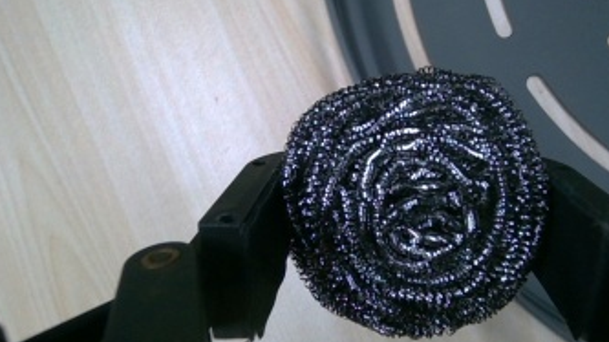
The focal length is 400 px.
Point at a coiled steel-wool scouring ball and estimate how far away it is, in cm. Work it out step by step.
Position in the image: (416, 178)
Edge pixels: (401, 75), (435, 334)
Apparent size = sqrt((435 - 401)^2 + (334 - 75)^2) = 261 px
Actual size ≈ 4.6 cm
Distance from the camera = focal length * actual size / apparent size = 400 * 4.6 / 261 = 7.0 cm
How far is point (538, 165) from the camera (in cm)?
6.9
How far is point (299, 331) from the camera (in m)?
0.184
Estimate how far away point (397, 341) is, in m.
0.181
